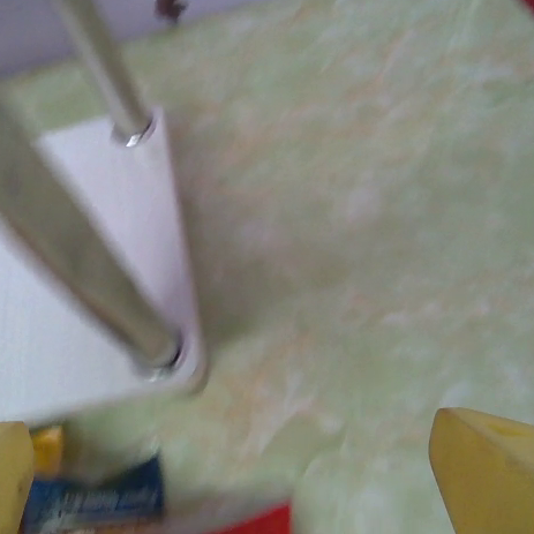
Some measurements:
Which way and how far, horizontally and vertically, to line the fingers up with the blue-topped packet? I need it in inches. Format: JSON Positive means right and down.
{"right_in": -3.2, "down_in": 5.2}

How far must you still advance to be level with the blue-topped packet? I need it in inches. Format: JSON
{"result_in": 3.2}

